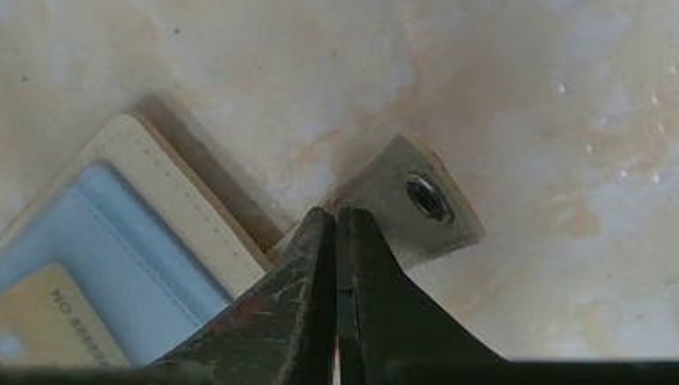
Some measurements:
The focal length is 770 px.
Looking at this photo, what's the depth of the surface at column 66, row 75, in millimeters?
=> 160 mm
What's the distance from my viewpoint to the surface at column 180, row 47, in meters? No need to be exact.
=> 0.15 m
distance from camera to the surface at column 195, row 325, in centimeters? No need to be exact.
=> 16 cm
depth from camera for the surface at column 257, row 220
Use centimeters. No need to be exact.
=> 16 cm
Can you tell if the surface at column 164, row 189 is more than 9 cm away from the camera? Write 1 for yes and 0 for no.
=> 1
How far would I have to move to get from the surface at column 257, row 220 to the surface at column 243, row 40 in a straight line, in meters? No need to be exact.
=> 0.04 m
